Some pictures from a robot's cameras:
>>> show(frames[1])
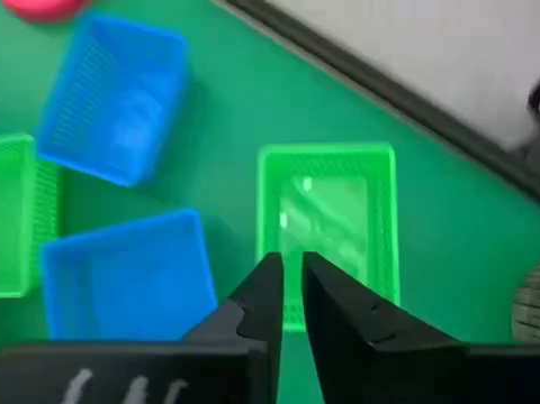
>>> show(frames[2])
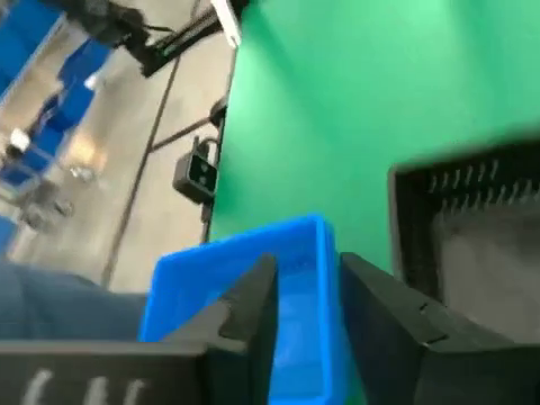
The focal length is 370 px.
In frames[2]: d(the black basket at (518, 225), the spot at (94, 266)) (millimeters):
2402
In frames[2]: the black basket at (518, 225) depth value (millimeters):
224
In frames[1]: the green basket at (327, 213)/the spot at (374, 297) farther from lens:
green basket at (327, 213)
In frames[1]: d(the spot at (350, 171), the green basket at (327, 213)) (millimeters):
45
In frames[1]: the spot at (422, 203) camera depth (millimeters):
351
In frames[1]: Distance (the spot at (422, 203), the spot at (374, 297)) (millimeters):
303
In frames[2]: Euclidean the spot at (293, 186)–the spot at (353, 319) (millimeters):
282
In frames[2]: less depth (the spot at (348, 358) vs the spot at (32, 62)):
spot at (348, 358)
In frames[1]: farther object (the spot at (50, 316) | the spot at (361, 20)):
spot at (361, 20)
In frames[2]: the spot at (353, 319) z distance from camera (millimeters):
90
